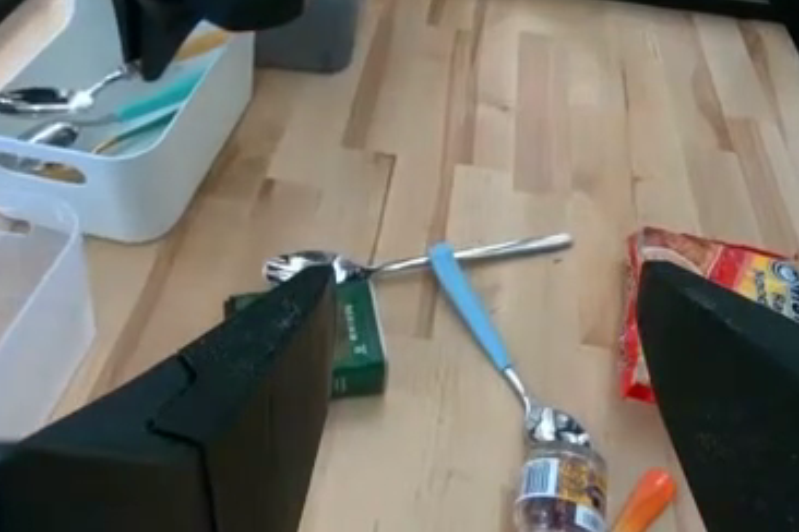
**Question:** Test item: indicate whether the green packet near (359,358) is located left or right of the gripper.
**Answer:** left

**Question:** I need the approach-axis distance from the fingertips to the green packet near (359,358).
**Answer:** 8.4 in

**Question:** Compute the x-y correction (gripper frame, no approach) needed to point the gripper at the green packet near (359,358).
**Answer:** left 1.8 in, down 6.4 in

